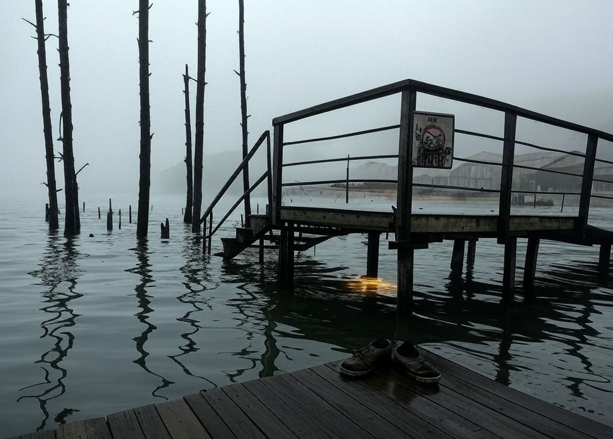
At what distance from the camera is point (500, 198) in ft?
20.2

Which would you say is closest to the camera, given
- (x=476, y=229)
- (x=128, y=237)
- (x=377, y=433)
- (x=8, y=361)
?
(x=377, y=433)

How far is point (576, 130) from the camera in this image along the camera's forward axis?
24.6 ft

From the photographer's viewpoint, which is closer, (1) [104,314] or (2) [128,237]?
(1) [104,314]

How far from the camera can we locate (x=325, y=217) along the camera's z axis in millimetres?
6730

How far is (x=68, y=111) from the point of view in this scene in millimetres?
17312

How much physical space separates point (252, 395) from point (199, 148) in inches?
740

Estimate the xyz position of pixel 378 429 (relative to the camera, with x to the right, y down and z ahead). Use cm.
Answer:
(43, 125, 249)

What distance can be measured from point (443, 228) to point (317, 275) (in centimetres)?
431

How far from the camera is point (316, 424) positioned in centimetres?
254

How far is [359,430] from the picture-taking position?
248 cm

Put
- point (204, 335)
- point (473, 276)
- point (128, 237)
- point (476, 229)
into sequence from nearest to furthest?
point (204, 335)
point (476, 229)
point (473, 276)
point (128, 237)

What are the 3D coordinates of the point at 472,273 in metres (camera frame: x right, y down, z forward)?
(3.98, 1.31, 10.09)

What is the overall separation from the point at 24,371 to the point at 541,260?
42.9 ft

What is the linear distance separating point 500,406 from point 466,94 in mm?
4322

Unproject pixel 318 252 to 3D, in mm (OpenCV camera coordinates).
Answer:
(388, 1105, 13898)

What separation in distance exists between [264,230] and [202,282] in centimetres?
160

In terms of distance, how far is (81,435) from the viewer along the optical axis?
2391mm

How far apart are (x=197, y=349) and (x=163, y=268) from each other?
5.73 metres

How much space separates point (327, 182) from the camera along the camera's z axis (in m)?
6.55

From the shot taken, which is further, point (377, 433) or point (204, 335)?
point (204, 335)

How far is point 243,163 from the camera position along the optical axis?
421 inches
